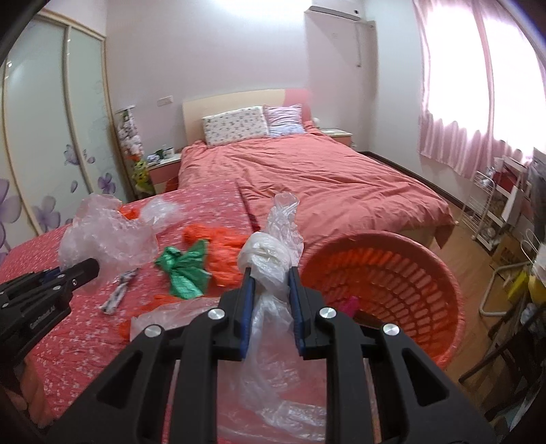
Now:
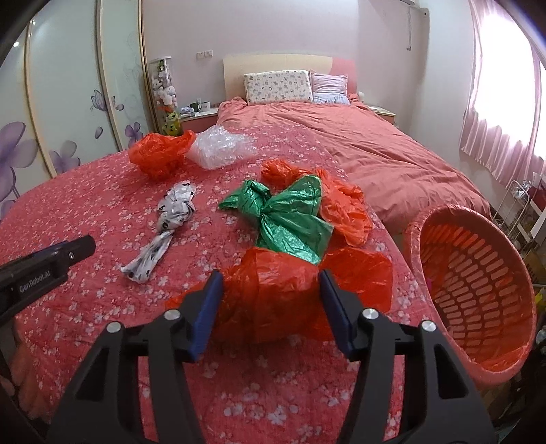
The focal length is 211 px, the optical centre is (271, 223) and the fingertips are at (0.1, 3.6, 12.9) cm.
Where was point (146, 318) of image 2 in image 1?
[115, 334]
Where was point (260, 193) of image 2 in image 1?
[174, 255]
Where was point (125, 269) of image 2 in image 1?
[101, 307]
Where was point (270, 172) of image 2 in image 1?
[186, 235]
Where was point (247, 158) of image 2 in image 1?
[177, 223]
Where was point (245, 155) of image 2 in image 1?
[175, 220]
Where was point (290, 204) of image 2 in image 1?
[188, 261]
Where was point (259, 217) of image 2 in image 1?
[170, 272]
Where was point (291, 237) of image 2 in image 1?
[187, 283]
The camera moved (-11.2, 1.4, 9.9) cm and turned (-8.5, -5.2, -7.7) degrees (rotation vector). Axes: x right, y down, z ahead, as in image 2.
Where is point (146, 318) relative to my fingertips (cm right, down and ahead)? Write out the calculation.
In image 1: (115, 334)
Lens distortion: too large to triangulate
Depth ≈ 13.4 cm
Right of the camera ≈ -10.0 cm
Down from the camera ≈ 7.6 cm
Offset = (right, down, depth) − fingertips = (-10.0, 7.6, 13.4) − (0.1, 3.6, 12.9) = (-10.1, 4.0, 0.5) cm
Is that point where the fingertips would close? no
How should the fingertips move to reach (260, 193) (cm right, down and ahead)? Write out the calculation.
In image 1: (174, 255)
Lens distortion: too large to triangulate
Depth ≈ 20.8 cm
Right of the camera = (x − centre x) × depth / focal length = (260 − 271) × 20.8 / 211 = -1.1 cm
Down from the camera = (y − centre y) × depth / focal length = (193 − 223) × 20.8 / 211 = -3.0 cm
Offset = (right, down, depth) − fingertips = (-1.1, -3.0, 20.8) − (0.1, 3.6, 12.9) = (-1.2, -6.6, 7.9) cm
Is that point where the fingertips would close? no
